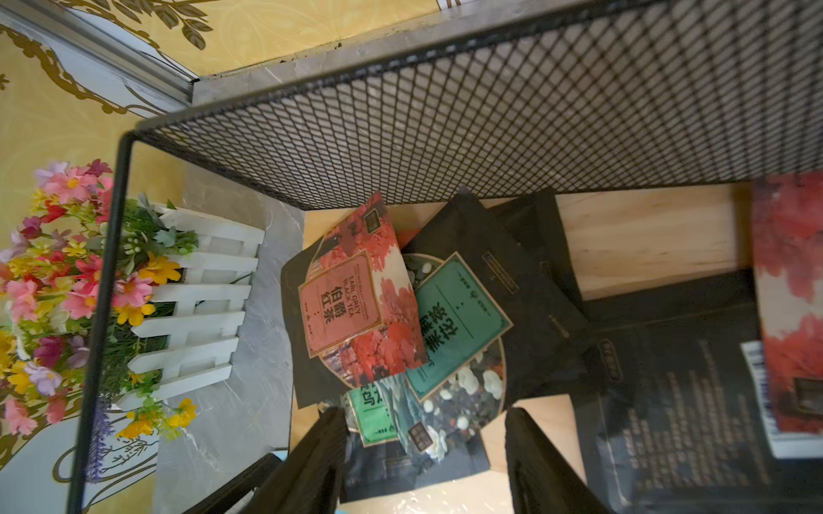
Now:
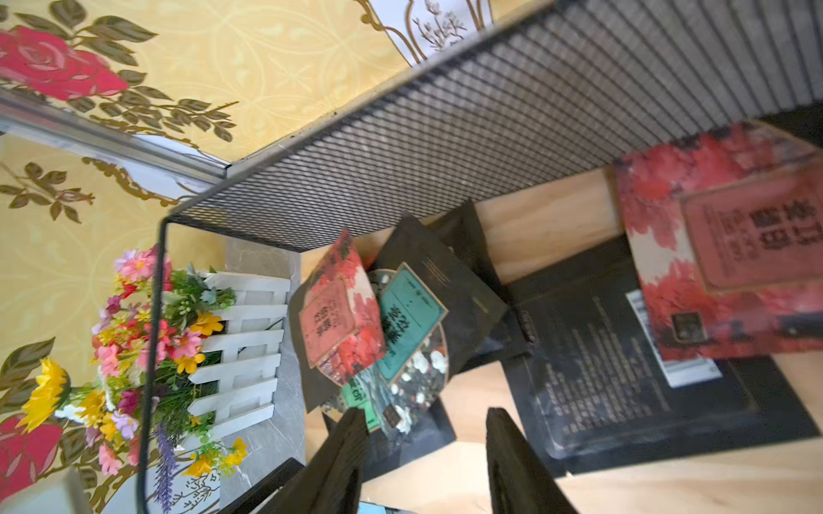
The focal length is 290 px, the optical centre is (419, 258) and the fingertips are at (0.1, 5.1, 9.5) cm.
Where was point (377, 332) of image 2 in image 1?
[413, 334]
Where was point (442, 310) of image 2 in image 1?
[505, 323]
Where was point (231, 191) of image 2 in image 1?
[228, 118]
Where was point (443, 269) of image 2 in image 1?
[510, 271]
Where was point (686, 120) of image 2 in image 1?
out of view
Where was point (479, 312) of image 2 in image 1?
[556, 335]
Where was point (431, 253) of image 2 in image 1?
[495, 247]
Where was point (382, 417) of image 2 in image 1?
[406, 436]
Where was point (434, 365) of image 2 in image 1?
[486, 388]
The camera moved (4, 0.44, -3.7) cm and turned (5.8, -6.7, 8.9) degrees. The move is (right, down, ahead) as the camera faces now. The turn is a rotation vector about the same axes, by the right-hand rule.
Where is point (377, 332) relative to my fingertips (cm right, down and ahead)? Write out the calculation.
In image 1: (413, 334)
Lens distortion: small
With the camera's turn undone = (413, 334) rotated by (-5.8, 6.7, -8.9) degrees = (462, 364)
Disparity in x = 462 - 377 = 85 px
Pixels from centre = 462 - 419 = 43 px
Depth = (focal length × move right - pixels from centre × move ahead) / disparity = (290 × 4 - 43 × (-3.7)) / 85 = (1160 - (-159.1)) / 85 = 1319.1 / 85 = 15.5 cm
Right of the camera ≈ -2.2 cm
Down from the camera ≈ 3.7 cm
From the fingertips = (right, down, depth) - fingertips = (-2.2, 3.7, 15.5) - (0.1, 5.1, 9.5) = (-2.3, -1.4, 6.0) cm
Is that point where the fingertips would close? no
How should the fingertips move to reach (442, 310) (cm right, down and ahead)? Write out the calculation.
In image 1: (505, 323)
Lens distortion: small
With the camera's turn undone = (505, 323) rotated by (-5.8, 6.7, -8.9) degrees = (558, 340)
Disparity in x = 558 - 442 = 116 px
Pixels from centre = 558 - 419 = 139 px
Depth = (focal length × move right - pixels from centre × move ahead) / disparity = (290 × 4 - 139 × (-3.7)) / 116 = (1160 - (-514.3)) / 116 = 1674.3 / 116 = 14.4 cm
Right of the camera ≈ 1.2 cm
Down from the camera ≈ 2.4 cm
From the fingertips = (right, down, depth) - fingertips = (1.2, 2.4, 14.4) - (0.1, 5.1, 9.5) = (1.1, -2.7, 4.9) cm
Is that point where the fingertips would close? no
